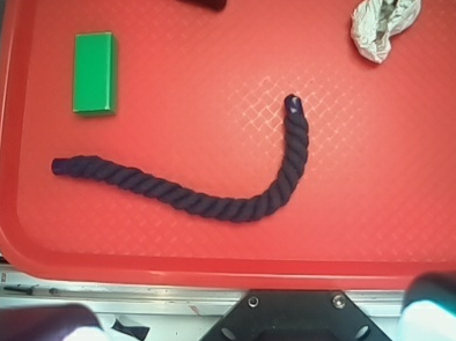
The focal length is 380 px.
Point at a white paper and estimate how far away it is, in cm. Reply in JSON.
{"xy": [391, 8], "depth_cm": 28.6}
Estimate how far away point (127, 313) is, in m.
0.287
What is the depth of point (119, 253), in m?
0.287
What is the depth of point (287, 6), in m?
0.306
